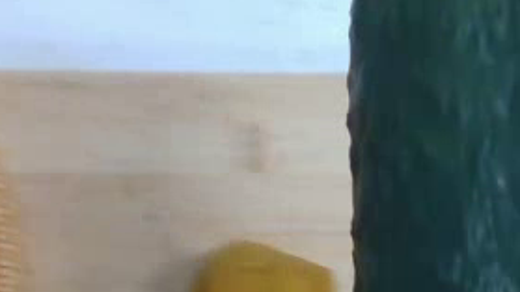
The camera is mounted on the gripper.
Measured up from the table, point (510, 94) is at 10.3 in.
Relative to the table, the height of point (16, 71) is 0.6 in.
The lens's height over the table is 16.3 in.
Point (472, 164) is 10.1 in above the table.
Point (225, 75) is 0.6 in above the table.
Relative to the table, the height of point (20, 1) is 0.0 in.
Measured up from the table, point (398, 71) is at 10.2 in.
